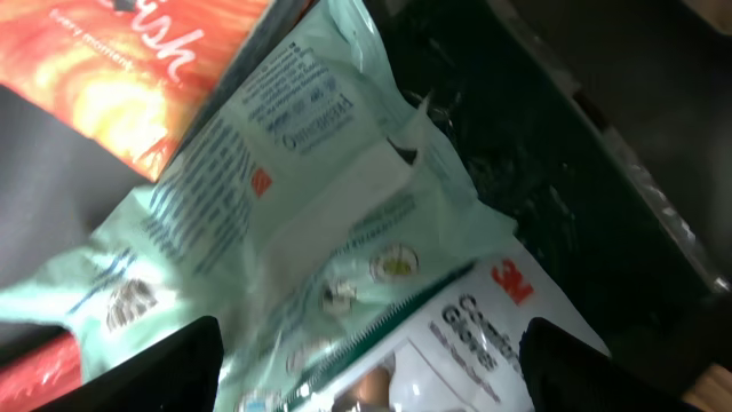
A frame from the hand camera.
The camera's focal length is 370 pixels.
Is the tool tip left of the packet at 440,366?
Yes.
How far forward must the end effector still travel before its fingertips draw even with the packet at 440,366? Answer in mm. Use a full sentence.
The forward distance from the fingertips along the approach axis to the packet at 440,366 is 17 mm.
